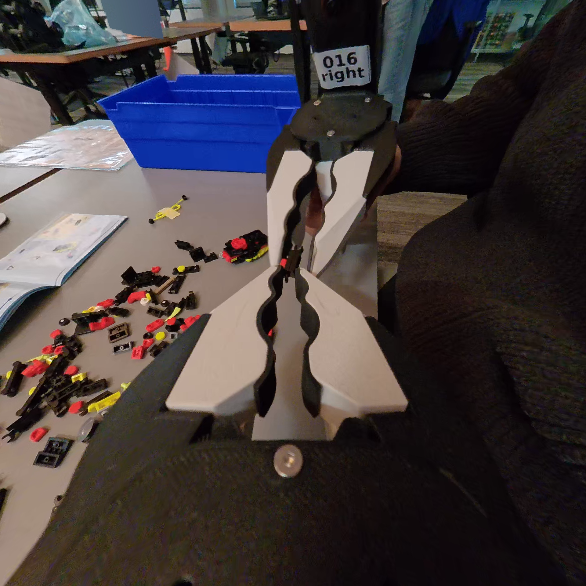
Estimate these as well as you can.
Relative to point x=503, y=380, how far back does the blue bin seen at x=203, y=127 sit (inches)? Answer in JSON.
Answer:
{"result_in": 10.3}
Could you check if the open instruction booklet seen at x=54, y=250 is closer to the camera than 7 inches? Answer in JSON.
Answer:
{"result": false}
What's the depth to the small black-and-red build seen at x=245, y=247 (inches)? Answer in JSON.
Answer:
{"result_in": 11.0}
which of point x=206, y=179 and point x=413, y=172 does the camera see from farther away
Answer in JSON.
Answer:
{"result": "point x=206, y=179"}
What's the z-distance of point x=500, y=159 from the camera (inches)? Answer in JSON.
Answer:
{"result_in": 10.8}
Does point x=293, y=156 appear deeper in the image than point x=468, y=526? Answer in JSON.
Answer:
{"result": true}
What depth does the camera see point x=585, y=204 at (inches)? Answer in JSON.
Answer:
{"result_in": 4.9}
